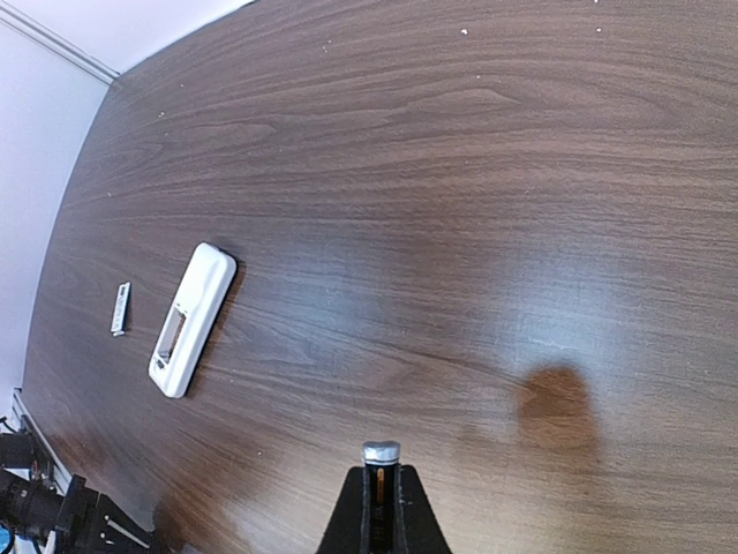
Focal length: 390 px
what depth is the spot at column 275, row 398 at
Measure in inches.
10.2
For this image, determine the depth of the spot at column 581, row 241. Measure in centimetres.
19.6
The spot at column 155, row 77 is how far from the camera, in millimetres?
518
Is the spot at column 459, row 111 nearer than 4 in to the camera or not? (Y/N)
N.
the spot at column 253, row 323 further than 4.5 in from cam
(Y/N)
Y.
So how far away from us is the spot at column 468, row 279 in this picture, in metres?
0.221
